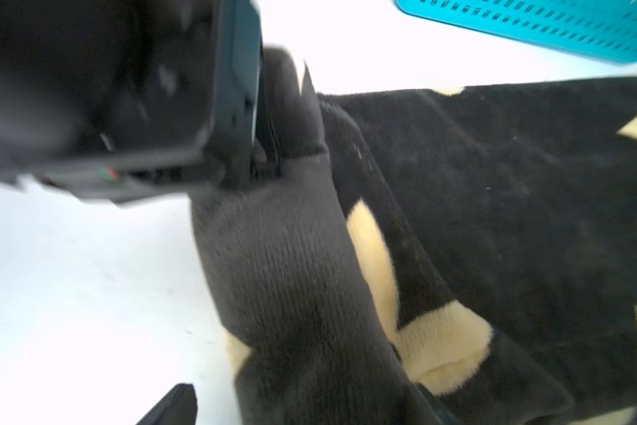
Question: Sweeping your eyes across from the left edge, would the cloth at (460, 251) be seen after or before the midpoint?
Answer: after

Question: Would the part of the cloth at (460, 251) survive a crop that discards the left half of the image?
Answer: yes

